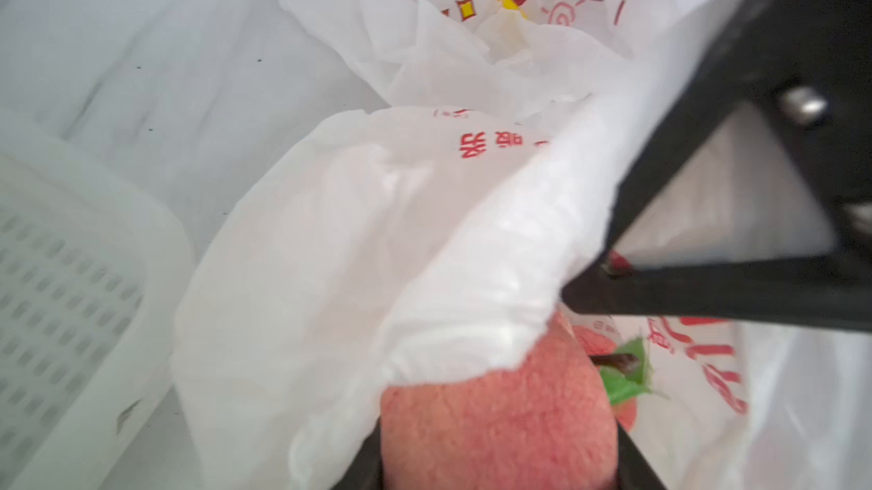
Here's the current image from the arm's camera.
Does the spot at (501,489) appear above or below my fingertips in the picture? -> below
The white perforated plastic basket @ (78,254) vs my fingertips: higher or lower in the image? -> higher
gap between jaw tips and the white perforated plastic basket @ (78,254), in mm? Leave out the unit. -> 255
